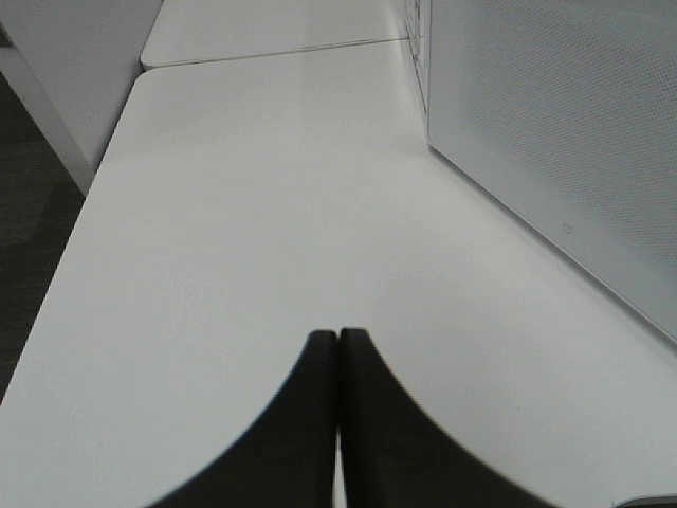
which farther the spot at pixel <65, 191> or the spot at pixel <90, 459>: the spot at pixel <65, 191>
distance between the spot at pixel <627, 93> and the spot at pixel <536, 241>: 0.17 m
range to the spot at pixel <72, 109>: 0.59 m
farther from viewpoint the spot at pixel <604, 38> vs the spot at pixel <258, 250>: the spot at pixel <258, 250>
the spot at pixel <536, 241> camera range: 0.46 m
